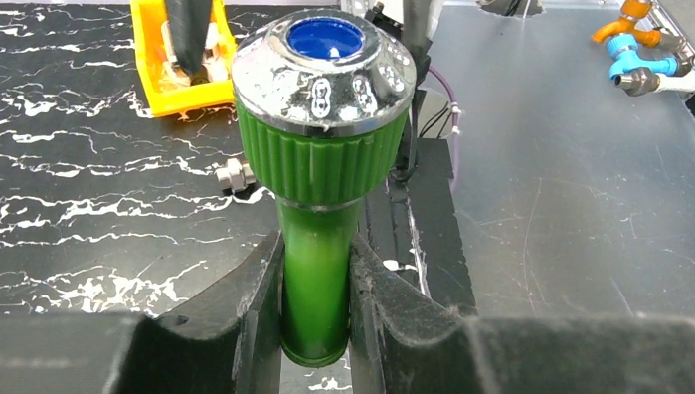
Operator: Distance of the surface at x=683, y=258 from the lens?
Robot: Approximately 52.3 centimeters
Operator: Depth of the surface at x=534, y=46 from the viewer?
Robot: Approximately 70.9 centimeters
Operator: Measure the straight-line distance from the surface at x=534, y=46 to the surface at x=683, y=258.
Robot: Approximately 37.8 centimeters
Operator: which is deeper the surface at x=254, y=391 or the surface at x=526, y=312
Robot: The surface at x=526, y=312
